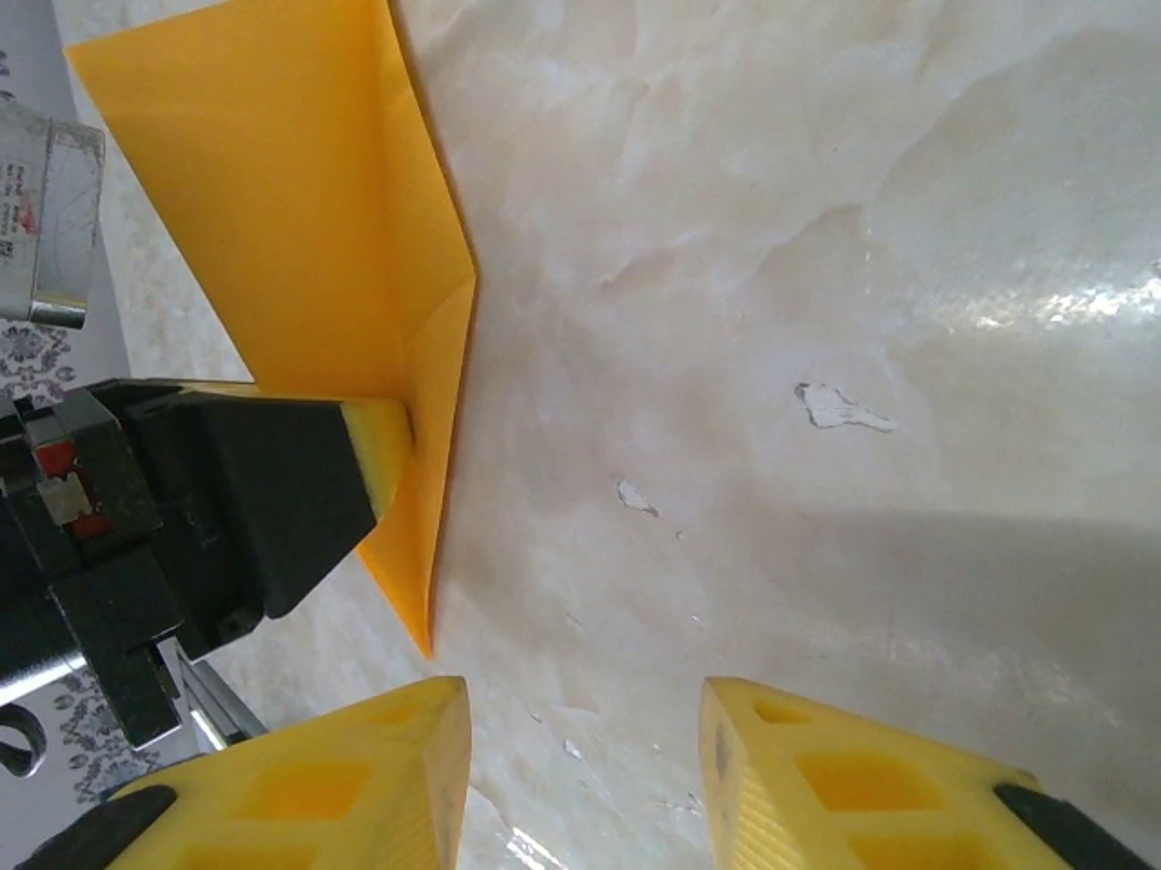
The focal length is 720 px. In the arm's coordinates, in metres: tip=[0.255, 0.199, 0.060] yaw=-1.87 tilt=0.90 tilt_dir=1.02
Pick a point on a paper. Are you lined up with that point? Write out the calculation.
Paper: at (267, 125)
Going straight down, the gripper lands at: (807, 597)
Error right in the image ≈ -0.142 m
Error up in the image ≈ 0.091 m
Image right, in the arm's axes = (cos(yaw), sin(yaw)) = (cos(-1.87), sin(-1.87)) = (-0.295, -0.956)
Image up, in the arm's axes = (-sin(yaw), cos(yaw)) = (0.956, -0.295)
Move = error right * image right + error up * image up = -0.142 * (-0.295, -0.956) + 0.091 * (0.956, -0.295) = (0.129, 0.109) m
Goal = tip + move = (0.255, 0.199) + (0.129, 0.109) = (0.384, 0.308) m
Distance to move = sqrt(0.129^2 + 0.109^2) = 0.169 m
Lined up (within 0.02 m)? 0.169 >= 0.02, so no
